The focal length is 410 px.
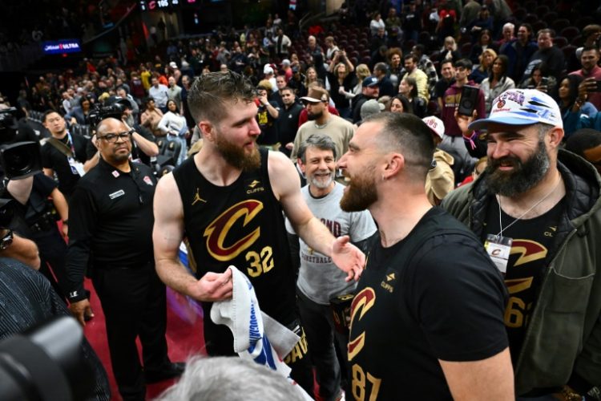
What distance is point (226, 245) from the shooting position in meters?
2.04

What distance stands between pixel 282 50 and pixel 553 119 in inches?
563

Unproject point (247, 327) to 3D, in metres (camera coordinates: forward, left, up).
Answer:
(1.75, 0.23, -0.55)

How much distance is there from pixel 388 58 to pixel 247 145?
25.6ft

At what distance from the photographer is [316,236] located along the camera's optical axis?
222 centimetres

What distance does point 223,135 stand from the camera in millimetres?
1995

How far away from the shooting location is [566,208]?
1.72m

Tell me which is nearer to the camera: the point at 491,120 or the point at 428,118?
the point at 491,120

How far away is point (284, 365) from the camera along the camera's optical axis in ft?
6.46

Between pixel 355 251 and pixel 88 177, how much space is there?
1989 mm

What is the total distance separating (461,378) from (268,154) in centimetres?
140

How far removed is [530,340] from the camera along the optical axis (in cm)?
173

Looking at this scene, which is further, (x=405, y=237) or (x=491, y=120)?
(x=491, y=120)

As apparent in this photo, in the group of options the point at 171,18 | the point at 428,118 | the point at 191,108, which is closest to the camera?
the point at 191,108

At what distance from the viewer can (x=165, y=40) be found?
1013 inches

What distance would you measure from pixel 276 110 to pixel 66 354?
5800mm

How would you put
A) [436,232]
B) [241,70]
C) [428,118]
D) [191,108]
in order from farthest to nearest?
[241,70], [428,118], [191,108], [436,232]

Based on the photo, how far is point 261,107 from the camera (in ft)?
19.5

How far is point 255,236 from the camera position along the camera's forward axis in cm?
208

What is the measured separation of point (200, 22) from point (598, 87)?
2680 centimetres

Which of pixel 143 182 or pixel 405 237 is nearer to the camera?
pixel 405 237

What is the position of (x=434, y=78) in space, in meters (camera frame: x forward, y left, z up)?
(7.87, -2.60, 2.35)

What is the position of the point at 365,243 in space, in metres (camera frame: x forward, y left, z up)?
(2.63, -0.42, -0.28)
